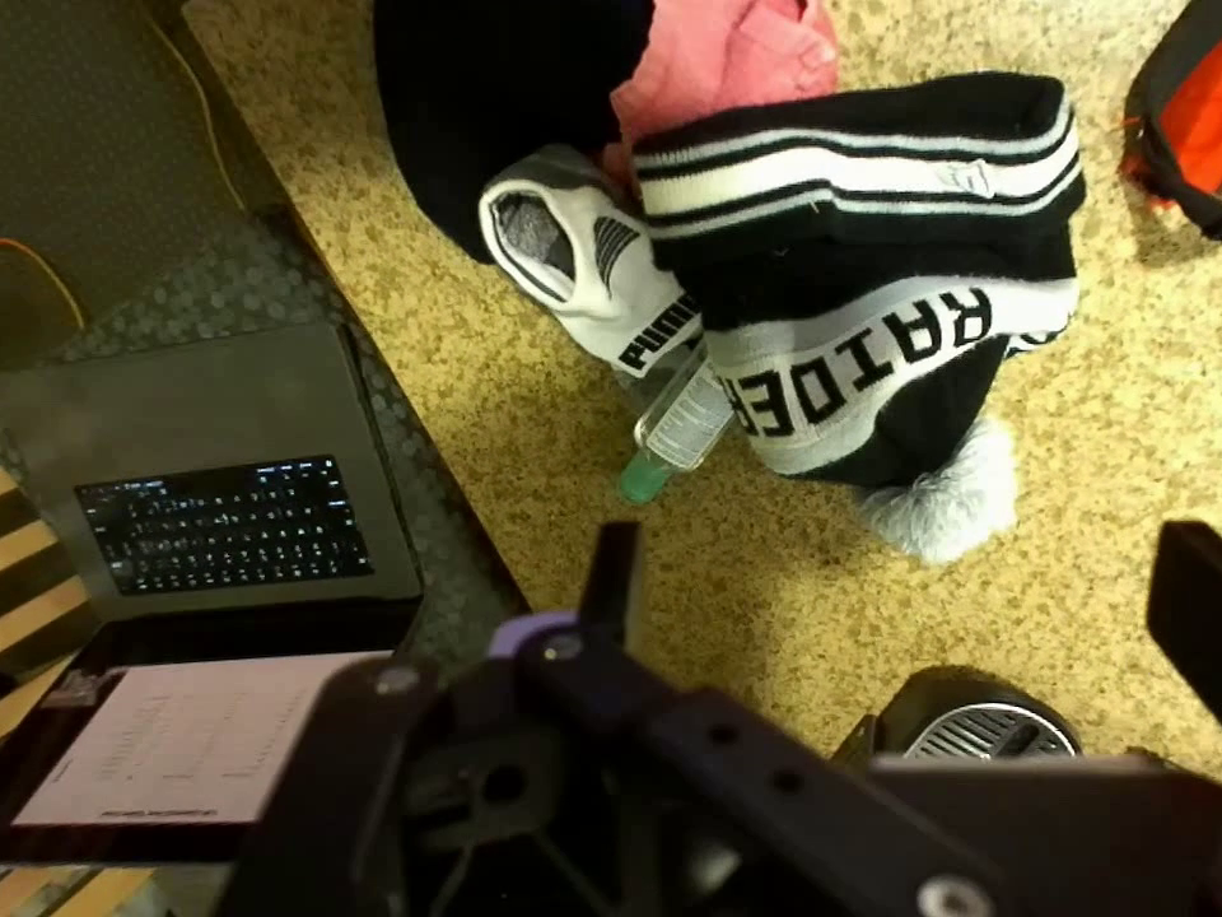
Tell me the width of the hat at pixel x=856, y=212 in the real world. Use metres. About 0.169 m
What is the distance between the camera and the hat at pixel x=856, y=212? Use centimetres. About 38.2 cm
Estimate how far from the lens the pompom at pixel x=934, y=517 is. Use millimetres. About 425 mm
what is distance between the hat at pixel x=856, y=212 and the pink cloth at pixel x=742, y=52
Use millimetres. About 91 mm
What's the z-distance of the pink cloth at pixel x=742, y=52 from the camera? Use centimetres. About 40.5 cm
